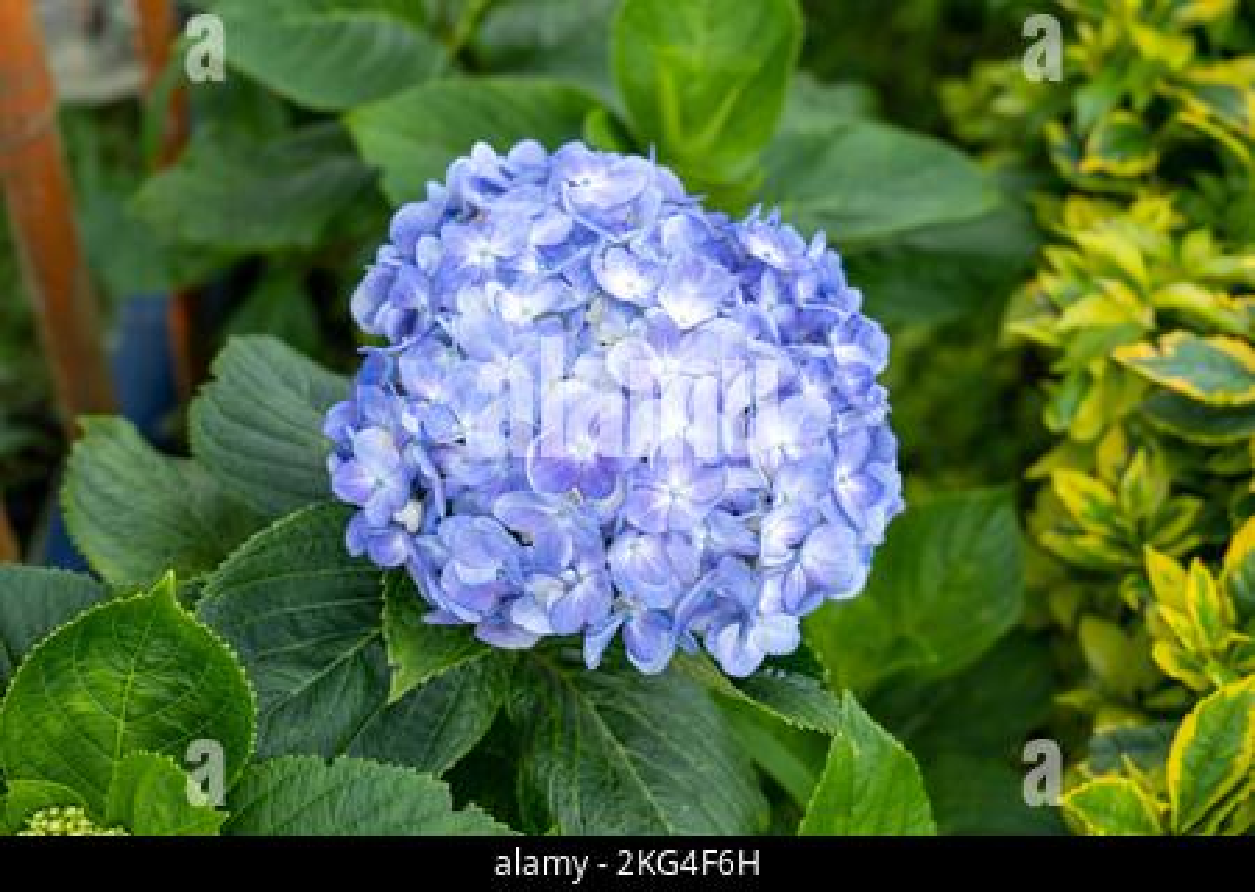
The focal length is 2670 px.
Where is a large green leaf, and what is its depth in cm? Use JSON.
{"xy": [338, 653], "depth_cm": 78.9}
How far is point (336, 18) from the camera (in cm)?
103.0
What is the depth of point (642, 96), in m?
0.937
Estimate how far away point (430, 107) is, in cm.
97.0
